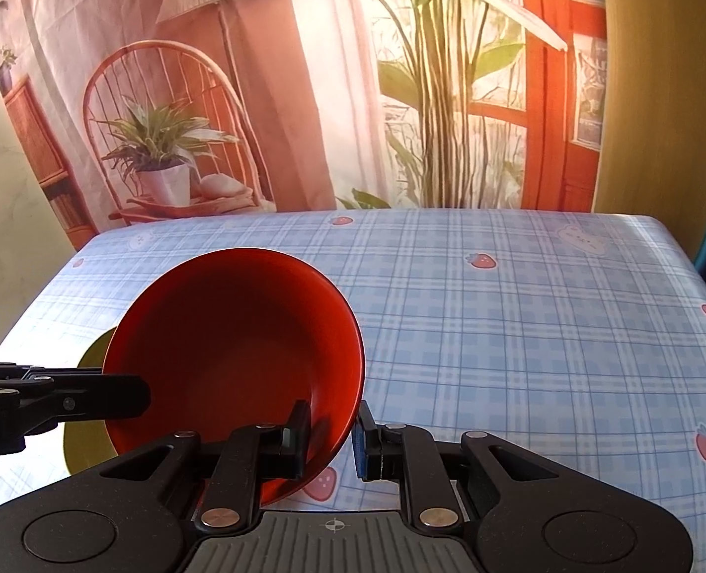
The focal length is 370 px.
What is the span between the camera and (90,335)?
36.0 centimetres

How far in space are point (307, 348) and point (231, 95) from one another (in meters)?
0.488

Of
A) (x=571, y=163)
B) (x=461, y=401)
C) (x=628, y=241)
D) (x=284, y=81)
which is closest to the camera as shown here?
(x=461, y=401)

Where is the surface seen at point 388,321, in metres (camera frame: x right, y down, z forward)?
(0.030, 0.029, 0.315)

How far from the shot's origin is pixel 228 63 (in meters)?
0.453

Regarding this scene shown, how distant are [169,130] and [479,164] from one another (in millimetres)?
504

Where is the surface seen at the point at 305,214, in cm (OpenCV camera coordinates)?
(-6.4, -9.8, 49.5)

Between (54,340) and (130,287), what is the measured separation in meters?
0.133

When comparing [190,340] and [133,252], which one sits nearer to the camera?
[190,340]

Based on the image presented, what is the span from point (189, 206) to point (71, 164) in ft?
1.241

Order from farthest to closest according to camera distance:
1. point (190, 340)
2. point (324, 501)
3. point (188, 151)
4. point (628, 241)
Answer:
point (188, 151), point (628, 241), point (324, 501), point (190, 340)

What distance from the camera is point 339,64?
0.431 m

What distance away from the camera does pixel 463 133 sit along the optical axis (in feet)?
1.479

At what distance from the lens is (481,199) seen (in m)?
0.506

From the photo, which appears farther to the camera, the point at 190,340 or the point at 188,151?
the point at 188,151

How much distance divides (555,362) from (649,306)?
141mm

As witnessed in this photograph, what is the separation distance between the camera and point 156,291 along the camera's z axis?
6.52 inches

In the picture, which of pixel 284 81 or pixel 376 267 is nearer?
pixel 376 267

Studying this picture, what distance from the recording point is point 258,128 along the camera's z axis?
20.69 inches

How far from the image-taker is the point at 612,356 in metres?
0.246

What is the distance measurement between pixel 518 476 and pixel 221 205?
0.664 meters

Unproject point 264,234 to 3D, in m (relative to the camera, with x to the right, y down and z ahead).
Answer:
(-0.112, -0.067, 0.461)

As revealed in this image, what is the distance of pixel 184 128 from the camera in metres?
0.544
